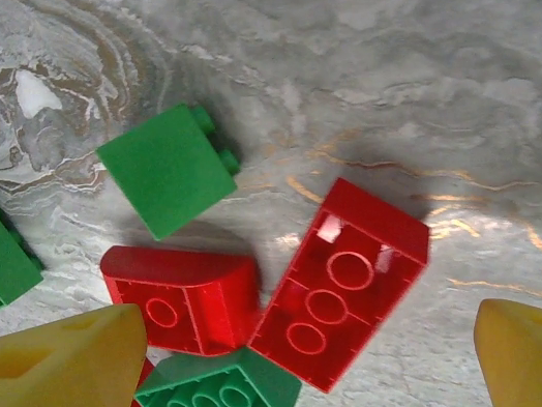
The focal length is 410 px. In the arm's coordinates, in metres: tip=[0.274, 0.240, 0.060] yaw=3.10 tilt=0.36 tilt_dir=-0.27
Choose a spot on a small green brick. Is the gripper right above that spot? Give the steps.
Small green brick: pixel (5, 272)
Going straight down, the gripper lands at: (338, 266)
Offset right in the image ~ -0.152 m
Offset up in the image ~ -0.037 m
Image right, in the arm's axes = (cos(yaw), sin(yaw)) = (cos(3.10), sin(3.10)) = (-0.999, 0.042)
Image up, in the arm's axes = (-sin(yaw), cos(yaw)) = (-0.042, -0.999)
Move = offset right * image right + offset up * image up = -0.152 * (-0.999, 0.042) + (-0.037) * (-0.042, -0.999) = (0.153, 0.031) m
Target = tip + move = (0.274, 0.240) + (0.153, 0.031) = (0.427, 0.271) m
Length of the move = sqrt(0.153**2 + 0.031**2) = 0.156 m
Lined up (within 0.02 m)? 0.156 >= 0.02, so no
